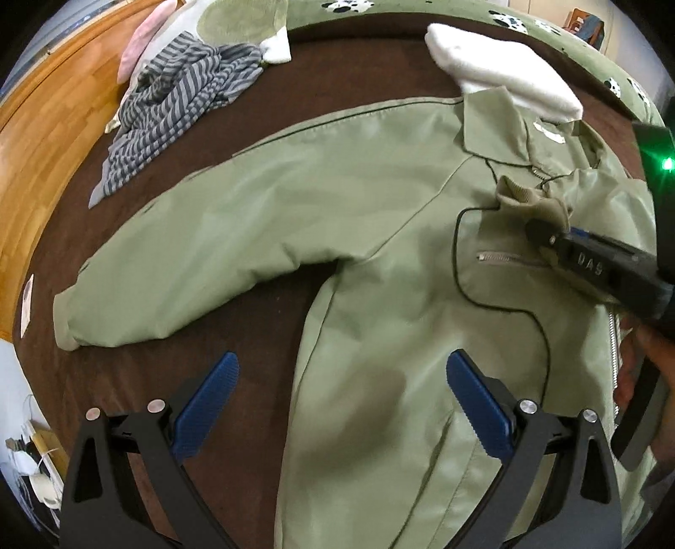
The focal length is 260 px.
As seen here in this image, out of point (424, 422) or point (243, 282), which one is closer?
point (424, 422)

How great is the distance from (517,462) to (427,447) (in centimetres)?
11.0

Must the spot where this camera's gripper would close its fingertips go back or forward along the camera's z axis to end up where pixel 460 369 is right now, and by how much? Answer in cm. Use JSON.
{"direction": "back", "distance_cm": 3.2}

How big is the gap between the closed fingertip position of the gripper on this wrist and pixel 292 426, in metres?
0.07

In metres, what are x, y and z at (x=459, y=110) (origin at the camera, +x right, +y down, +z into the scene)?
(0.155, -0.217, 0.256)

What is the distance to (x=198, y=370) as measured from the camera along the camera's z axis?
0.19 meters

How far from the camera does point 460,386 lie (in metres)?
0.10

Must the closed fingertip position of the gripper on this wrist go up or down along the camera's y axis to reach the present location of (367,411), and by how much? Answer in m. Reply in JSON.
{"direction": "down", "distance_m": 0.047}

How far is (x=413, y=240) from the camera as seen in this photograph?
7.86 inches

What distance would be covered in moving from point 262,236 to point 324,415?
0.488 feet

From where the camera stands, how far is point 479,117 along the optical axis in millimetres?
244

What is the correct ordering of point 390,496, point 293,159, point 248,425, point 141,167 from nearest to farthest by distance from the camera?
point 390,496 < point 248,425 < point 293,159 < point 141,167

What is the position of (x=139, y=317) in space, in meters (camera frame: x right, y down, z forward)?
(-0.185, 0.035, 0.187)

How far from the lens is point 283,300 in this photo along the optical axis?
0.21m

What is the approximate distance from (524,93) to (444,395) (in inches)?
16.62

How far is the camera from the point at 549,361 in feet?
0.47

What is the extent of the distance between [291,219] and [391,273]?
98mm

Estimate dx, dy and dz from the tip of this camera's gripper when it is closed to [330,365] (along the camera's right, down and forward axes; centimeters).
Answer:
(-0.5, 2.1, 3.4)

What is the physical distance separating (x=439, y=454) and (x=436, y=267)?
0.14 metres

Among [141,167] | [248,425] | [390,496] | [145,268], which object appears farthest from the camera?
[141,167]

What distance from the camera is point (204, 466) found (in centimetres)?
15.5

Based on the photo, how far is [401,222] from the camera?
20.8 centimetres

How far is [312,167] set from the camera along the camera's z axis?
24.3cm

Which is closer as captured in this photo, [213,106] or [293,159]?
[293,159]

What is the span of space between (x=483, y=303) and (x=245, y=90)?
512mm

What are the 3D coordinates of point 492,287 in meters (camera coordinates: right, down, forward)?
(0.121, 0.006, 0.178)
